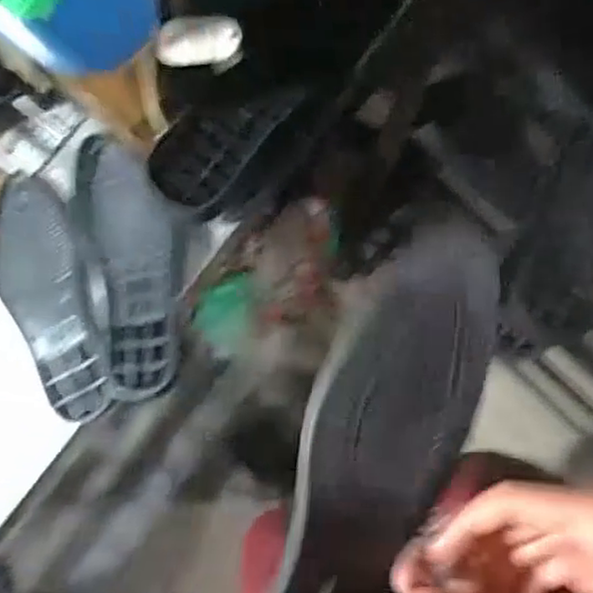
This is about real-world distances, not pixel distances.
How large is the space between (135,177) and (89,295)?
0.145m

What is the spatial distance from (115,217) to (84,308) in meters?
0.108

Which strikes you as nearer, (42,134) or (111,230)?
(111,230)

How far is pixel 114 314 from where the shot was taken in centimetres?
73.5

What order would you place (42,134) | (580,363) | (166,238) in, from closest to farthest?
(580,363), (166,238), (42,134)

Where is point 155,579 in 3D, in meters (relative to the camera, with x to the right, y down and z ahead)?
(-0.333, 0.677, 1.635)

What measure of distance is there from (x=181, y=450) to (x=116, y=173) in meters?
1.030

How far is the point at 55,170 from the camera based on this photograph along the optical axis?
797mm

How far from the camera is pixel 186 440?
1.632 m

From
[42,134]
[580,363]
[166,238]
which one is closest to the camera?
[580,363]

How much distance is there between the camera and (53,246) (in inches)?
30.05

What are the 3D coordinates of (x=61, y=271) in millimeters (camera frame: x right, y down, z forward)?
(-264, -31, 762)

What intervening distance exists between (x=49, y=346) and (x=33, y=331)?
0.105ft

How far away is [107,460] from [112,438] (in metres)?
0.056

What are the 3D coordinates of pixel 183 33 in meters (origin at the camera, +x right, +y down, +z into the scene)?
(-0.089, -0.209, 0.515)

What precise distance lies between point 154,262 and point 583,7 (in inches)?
22.79

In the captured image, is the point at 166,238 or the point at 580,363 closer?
the point at 580,363

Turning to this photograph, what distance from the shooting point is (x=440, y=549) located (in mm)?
339

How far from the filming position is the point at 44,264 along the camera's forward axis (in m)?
0.763

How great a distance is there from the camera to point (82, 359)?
750 millimetres

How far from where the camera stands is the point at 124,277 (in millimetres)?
738

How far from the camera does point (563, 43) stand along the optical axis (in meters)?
0.743
